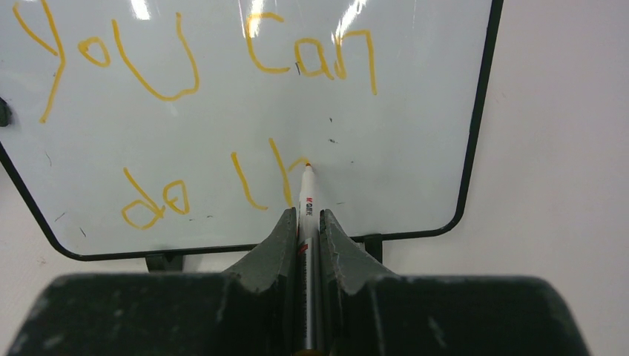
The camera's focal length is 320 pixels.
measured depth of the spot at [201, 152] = 206 mm
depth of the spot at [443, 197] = 224 mm
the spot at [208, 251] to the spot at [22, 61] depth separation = 69 mm
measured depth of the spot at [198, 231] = 236 mm
